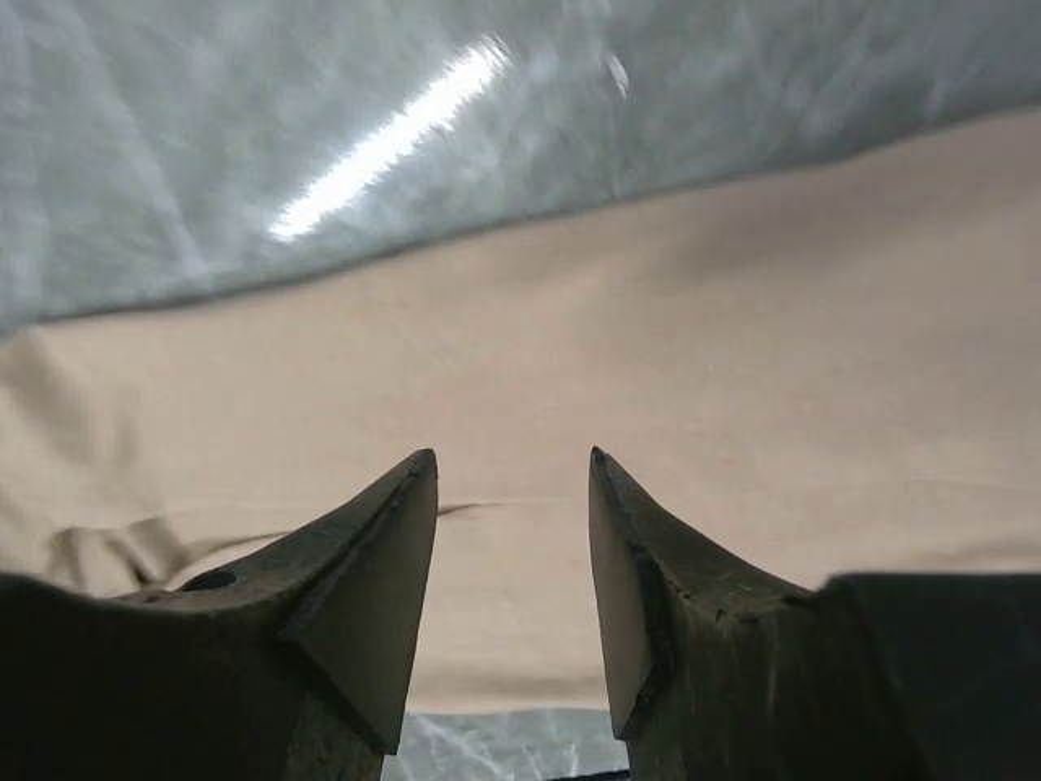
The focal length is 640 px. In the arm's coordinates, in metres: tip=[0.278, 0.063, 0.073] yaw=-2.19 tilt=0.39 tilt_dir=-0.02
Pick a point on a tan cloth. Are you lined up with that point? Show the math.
Tan cloth: pixel (804, 350)
Spot straight below the gripper: (566, 338)
Gap right in the image ≈ 0.071 m
Gap up in the image ≈ 0.003 m
Image right, in the arm's axes = (cos(yaw), sin(yaw)) = (cos(-2.19), sin(-2.19)) = (-0.580, -0.814)
Image up, in the arm's axes = (-sin(yaw), cos(yaw)) = (0.814, -0.580)
Move = gap right * image right + gap up * image up = 0.071 * (-0.580, -0.814) + 0.003 * (0.814, -0.580) = (-0.039, -0.060) m
Target = tip + move = (0.278, 0.063) + (-0.039, -0.060) = (0.239, 0.003) m
Length of the move = sqrt((-0.039)^2 + (-0.060)^2) = 0.072 m
Lined up (within 0.02 m)? 0.072 >= 0.02, so no
